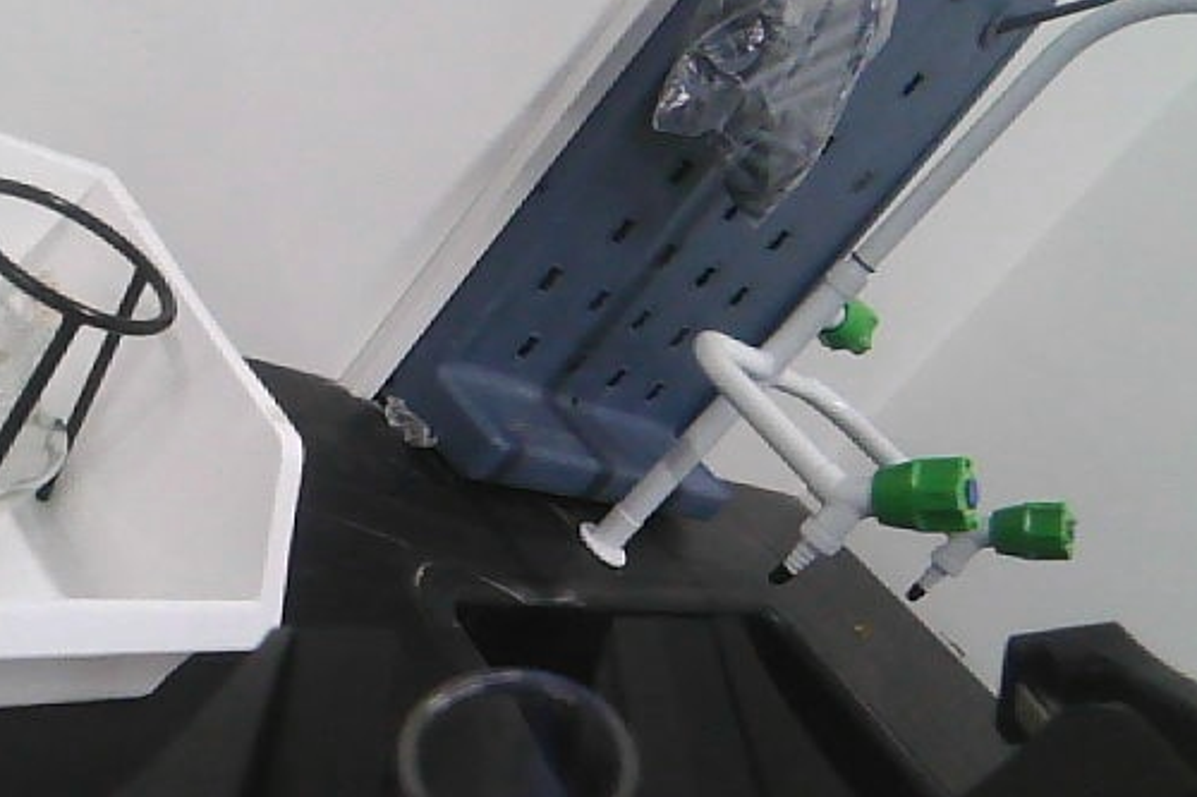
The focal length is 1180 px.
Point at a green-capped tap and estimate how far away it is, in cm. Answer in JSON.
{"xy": [925, 491], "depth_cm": 63.0}
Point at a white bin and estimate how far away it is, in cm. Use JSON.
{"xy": [154, 561], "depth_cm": 45.8}
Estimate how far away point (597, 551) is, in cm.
88.0
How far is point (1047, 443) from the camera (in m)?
1.29
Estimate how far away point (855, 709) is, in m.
1.00
